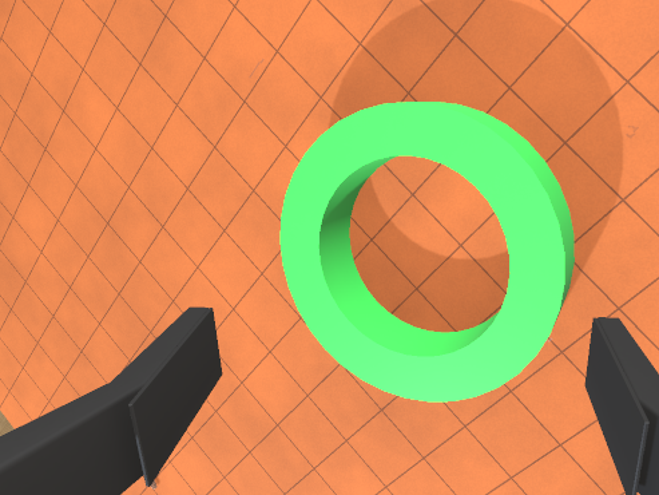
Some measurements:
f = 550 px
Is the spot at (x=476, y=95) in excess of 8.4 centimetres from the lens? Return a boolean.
true
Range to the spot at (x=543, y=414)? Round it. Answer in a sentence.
The spot at (x=543, y=414) sits about 21 centimetres away.
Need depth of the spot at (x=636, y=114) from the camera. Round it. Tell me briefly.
17 centimetres from the camera.
